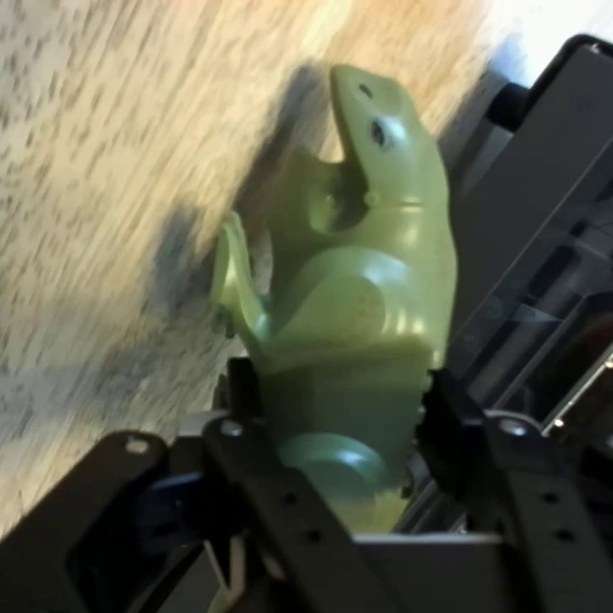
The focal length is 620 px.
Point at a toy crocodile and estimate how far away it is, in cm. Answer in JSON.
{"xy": [346, 329], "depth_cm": 13.5}
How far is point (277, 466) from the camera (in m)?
0.10
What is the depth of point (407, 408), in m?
0.14
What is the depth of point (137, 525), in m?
0.12
